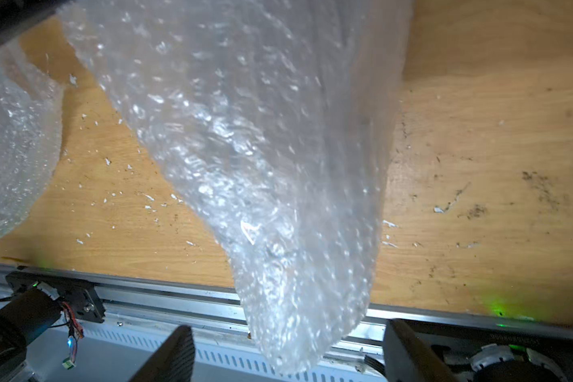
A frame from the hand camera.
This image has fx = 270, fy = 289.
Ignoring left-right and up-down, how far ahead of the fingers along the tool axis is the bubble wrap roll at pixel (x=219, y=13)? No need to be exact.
5 cm.
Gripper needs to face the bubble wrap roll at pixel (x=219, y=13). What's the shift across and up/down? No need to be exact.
Left 2 cm, then up 10 cm.
